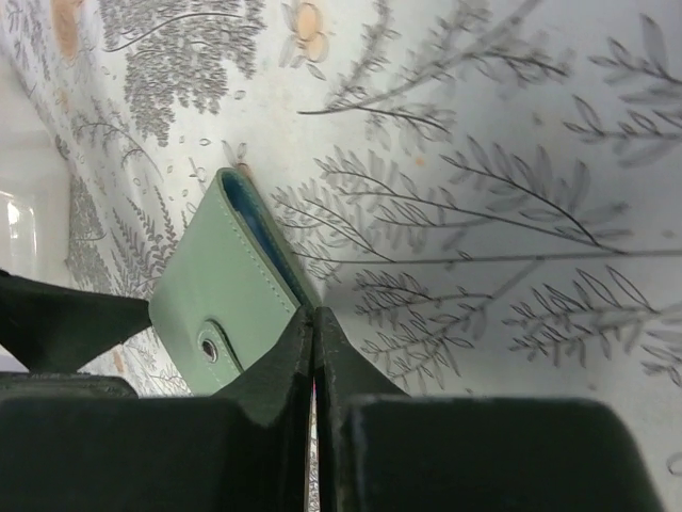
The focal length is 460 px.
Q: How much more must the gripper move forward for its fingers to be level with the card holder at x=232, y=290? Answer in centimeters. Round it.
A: 2 centimeters
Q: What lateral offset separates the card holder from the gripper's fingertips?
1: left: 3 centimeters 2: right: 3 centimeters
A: 1
